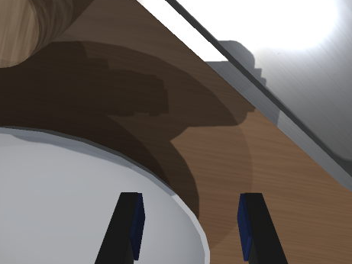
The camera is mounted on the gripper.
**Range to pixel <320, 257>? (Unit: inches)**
9.1 inches.

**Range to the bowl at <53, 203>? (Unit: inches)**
7.6 inches.

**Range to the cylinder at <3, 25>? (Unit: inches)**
3.9 inches.

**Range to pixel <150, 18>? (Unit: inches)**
5.2 inches.

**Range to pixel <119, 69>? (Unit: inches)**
5.8 inches.

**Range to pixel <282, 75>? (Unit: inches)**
5.7 inches.

